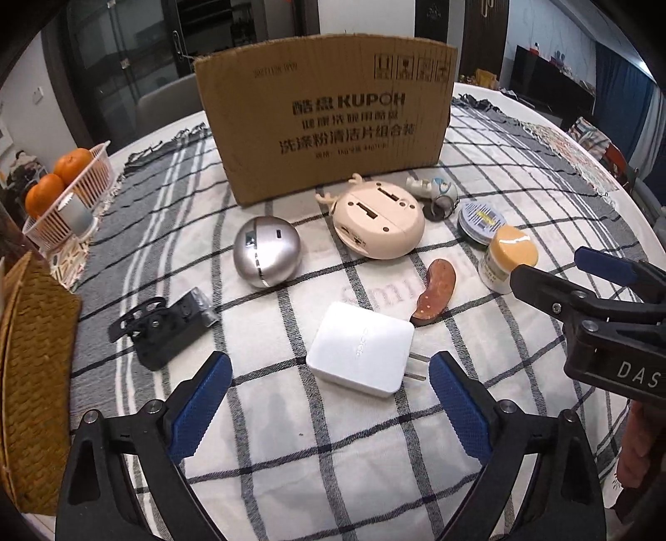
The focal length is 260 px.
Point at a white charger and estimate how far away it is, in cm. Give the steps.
Position in the image: (361, 348)
Endpoints: (358, 390), (382, 314)
Apparent size = √((382 - 358)² + (390 - 314)²) = 80 px
Physical size ≈ 4.5 cm
Depth = focal length · physical size / apparent size = 260 · 4.5 / 80 = 14.6 cm
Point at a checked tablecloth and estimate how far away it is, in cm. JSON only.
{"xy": [291, 437], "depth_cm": 13.0}
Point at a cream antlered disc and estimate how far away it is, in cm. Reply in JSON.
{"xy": [379, 220], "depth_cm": 17.3}
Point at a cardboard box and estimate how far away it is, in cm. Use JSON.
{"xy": [325, 116], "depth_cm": 18.1}
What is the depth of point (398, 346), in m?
0.136
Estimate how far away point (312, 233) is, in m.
0.214
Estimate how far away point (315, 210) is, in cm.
23.0
